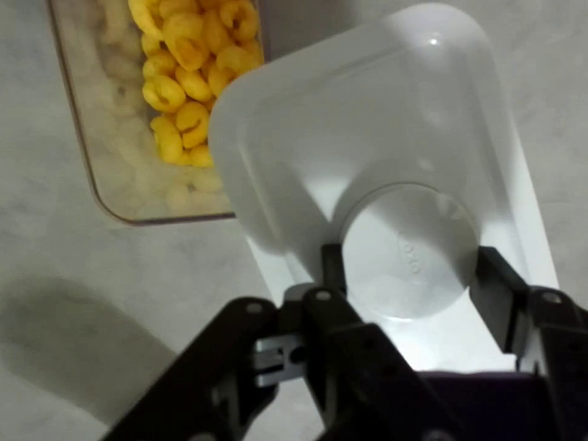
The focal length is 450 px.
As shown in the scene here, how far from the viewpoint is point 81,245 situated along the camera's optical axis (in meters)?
0.42

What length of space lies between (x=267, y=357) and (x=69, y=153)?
0.34 meters

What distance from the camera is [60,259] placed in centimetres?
42.5

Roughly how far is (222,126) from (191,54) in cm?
19.6

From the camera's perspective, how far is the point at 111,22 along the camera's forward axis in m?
0.36

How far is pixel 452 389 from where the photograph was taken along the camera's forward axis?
0.09 meters

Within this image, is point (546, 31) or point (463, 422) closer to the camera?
point (463, 422)

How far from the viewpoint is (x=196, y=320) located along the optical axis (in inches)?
17.62

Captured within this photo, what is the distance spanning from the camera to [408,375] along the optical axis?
0.279ft

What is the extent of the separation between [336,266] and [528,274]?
0.08 meters

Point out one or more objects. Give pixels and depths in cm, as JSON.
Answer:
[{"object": "container", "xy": [139, 154], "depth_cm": 39.7}]

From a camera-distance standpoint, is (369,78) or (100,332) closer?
(369,78)

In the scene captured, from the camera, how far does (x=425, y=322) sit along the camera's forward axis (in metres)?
0.17

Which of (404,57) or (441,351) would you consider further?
(441,351)

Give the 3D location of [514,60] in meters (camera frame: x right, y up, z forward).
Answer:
(0.194, 0.140, 0.381)

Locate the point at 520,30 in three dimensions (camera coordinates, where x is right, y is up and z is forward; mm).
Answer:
(195, 164, 373)

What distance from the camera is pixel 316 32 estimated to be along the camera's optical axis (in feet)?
1.20
